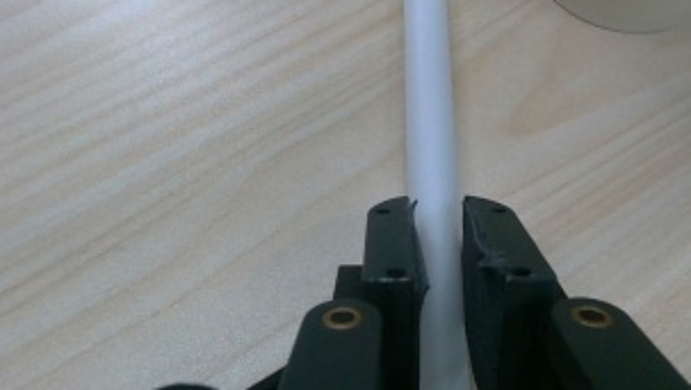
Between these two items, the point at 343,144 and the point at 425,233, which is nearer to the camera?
the point at 425,233

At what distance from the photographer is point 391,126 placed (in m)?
0.127

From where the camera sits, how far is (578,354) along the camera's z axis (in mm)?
59

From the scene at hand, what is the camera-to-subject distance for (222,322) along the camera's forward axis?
4.37 inches

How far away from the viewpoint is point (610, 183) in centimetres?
11.8

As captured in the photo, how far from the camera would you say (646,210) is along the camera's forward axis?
11.4 centimetres

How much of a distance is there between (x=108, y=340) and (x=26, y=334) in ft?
0.060

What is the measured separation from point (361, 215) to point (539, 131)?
5.3cm

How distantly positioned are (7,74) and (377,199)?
0.111 meters

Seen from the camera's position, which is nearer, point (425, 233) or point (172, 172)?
point (425, 233)

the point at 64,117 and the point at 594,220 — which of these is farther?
the point at 64,117

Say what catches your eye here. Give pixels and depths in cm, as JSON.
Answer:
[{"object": "thin white stick", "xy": [429, 106], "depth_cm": 11.6}]

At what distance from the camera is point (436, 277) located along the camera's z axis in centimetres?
9.1

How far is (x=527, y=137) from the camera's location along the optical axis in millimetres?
126

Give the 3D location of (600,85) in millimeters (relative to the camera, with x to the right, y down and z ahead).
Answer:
(71, -31, 132)

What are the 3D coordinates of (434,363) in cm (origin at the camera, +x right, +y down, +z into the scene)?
(1.6, 2.9, 8.4)

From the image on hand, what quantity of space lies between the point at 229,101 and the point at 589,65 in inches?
4.00

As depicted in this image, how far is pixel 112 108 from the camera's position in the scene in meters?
0.139
